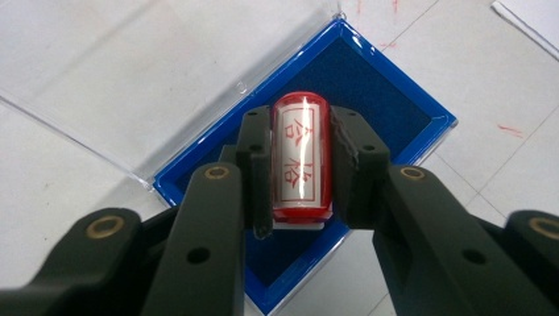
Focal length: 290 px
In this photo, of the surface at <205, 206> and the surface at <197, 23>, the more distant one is the surface at <197, 23>.
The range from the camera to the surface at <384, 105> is 14.7 cm.
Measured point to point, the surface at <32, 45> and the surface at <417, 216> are 22.4 cm apart.
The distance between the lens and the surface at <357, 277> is 14.4 cm.
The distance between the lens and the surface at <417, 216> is 6.3 cm.
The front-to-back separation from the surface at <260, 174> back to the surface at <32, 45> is 8.6 cm.
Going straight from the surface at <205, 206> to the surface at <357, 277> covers 10.8 cm.
